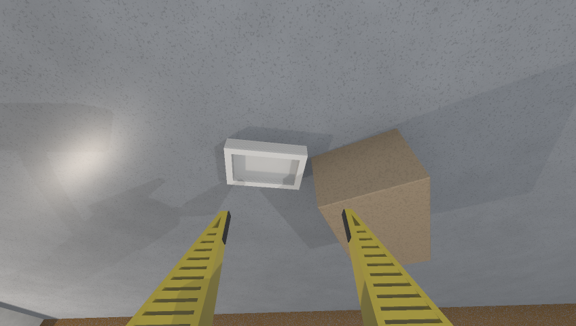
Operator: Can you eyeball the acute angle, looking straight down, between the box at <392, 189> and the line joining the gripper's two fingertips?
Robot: 65°
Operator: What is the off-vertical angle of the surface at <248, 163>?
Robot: 90°
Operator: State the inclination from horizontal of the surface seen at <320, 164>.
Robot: 90°
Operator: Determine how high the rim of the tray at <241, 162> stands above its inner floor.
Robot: 9mm
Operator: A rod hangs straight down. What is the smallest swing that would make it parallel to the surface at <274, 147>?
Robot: 0°
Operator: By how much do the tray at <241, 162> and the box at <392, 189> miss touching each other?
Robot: 7mm
